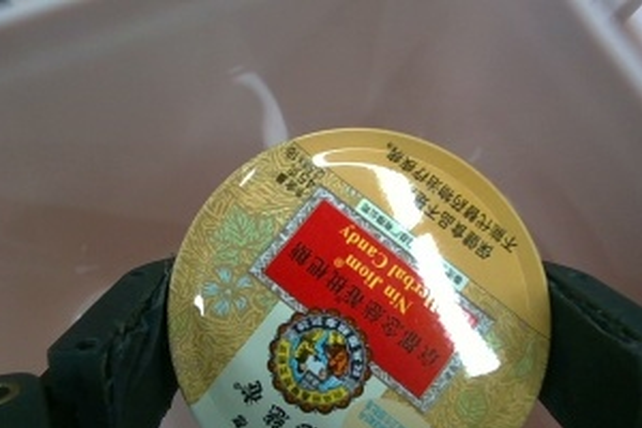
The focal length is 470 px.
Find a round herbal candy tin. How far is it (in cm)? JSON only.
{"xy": [358, 304], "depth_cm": 7.8}
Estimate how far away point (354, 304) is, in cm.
7.8
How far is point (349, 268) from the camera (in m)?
0.079
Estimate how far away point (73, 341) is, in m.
0.064
